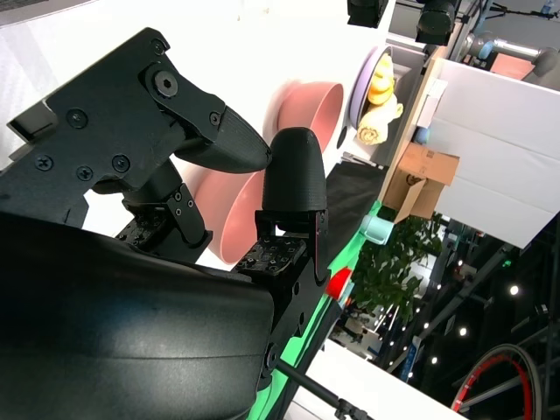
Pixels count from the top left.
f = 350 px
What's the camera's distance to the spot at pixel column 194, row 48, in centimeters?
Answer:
28.0cm
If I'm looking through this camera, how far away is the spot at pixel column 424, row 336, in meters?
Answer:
4.540m
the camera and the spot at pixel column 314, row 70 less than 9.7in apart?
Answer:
no
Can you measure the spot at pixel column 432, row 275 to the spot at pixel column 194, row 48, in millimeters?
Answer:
4507mm
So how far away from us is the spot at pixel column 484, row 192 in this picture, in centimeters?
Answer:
208.2cm
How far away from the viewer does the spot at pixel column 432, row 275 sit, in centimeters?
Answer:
425.1cm
